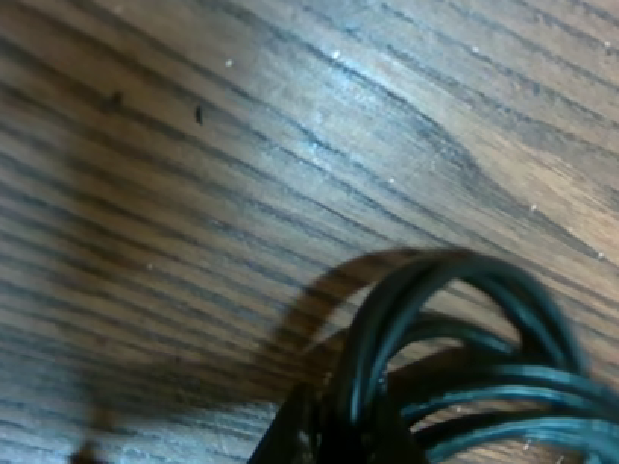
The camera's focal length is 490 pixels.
Query: So how far is the spot at pixel (257, 17) from the spot at pixel (610, 220)? (Unit: inches) Leave out the unit.
Result: 4
Query: how far the spot at pixel (431, 211) from the spot at pixel (97, 58)
(Unit: inches) Leave out the unit.
Result: 3
Query: Find the distance between the spot at pixel (257, 17) and the camera. (Unit: inches) Leave out the unit.
Result: 3
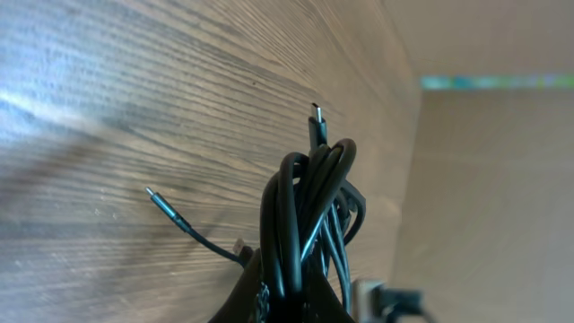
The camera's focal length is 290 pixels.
Query: So how far is the spot at pixel (59, 185) from the spot at pixel (504, 289)? (Unit: inches) Leave out the unit.
Result: 36
Query: how far the spot at pixel (82, 152) from the spot at pixel (302, 100)
(Unit: inches) Leave out the unit.
Result: 10
Query: Find the distance between the spot at pixel (495, 306) and the camera. (Unit: inches) Leave out the unit.
Result: 29
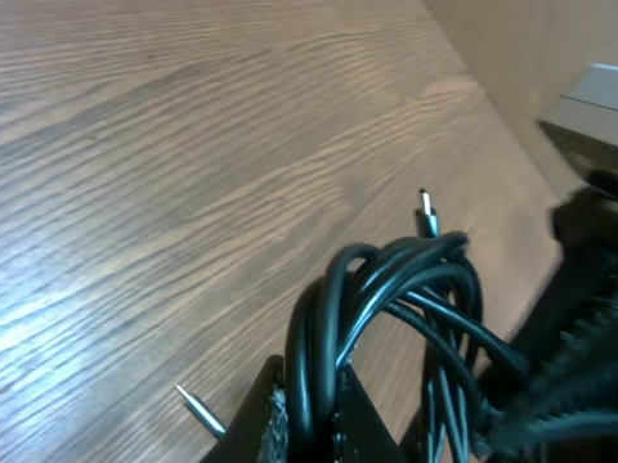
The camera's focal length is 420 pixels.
Query: So how far is the spot at pixel (196, 181) from the spot at pixel (283, 232)? (Unit: inches) Leave out the unit.
Result: 3
Query: how far the spot at pixel (171, 444) from the spot at pixel (81, 395)
(Unit: inches) Leave out the unit.
Result: 2
Query: Find the distance between the spot at pixel (541, 152) and the camera. (Unit: inches) Leave out the unit.
Result: 31
